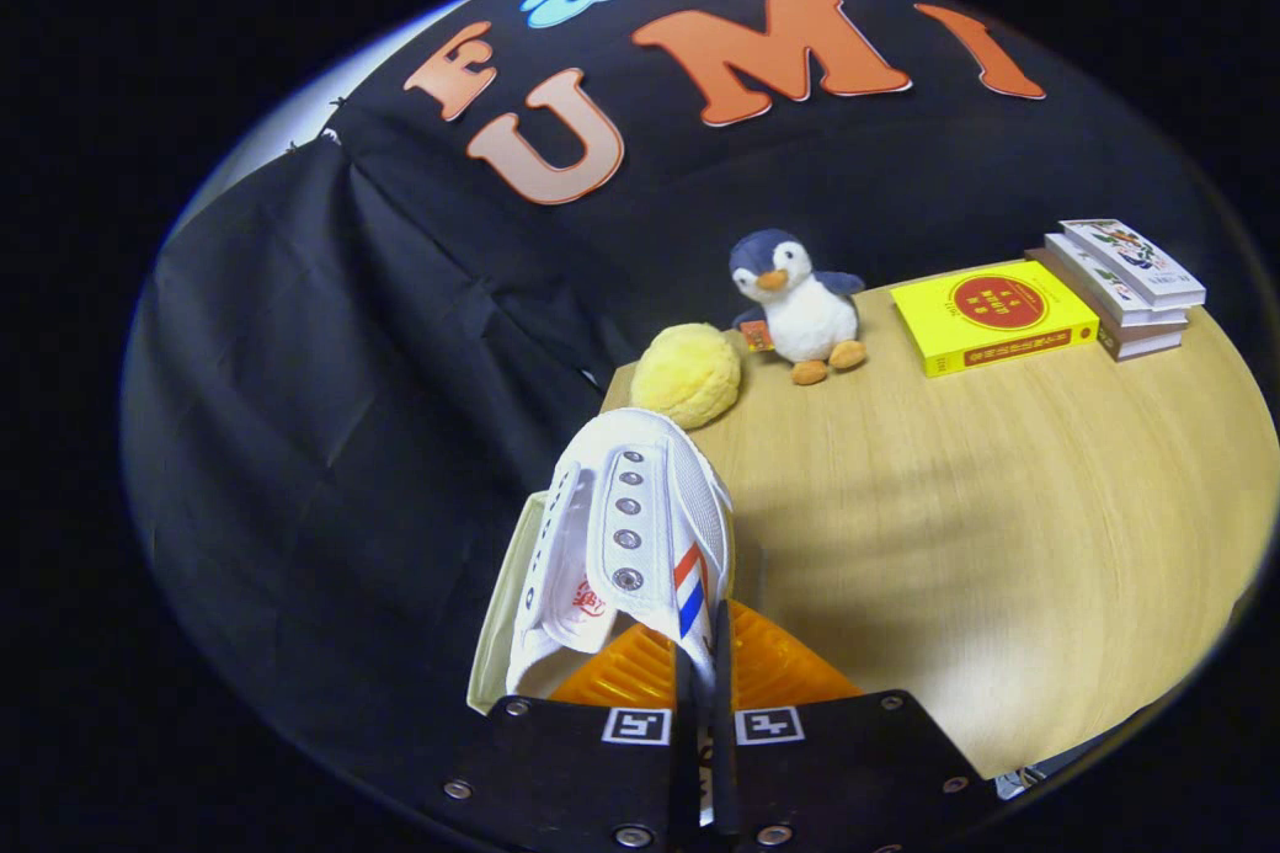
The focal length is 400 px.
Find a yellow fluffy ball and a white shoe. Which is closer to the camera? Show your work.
Yellow fluffy ball: pixel (686, 369), depth ≈ 50.9 cm
White shoe: pixel (632, 554), depth ≈ 13.0 cm
Compare the depths: 13.0 < 50.9
Closer to the camera: white shoe
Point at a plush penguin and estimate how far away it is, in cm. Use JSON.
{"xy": [801, 293], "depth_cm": 46.0}
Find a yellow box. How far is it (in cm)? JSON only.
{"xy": [992, 314], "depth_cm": 39.4}
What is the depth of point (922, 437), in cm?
39.4
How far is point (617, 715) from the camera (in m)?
0.064
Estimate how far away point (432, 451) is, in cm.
78.1
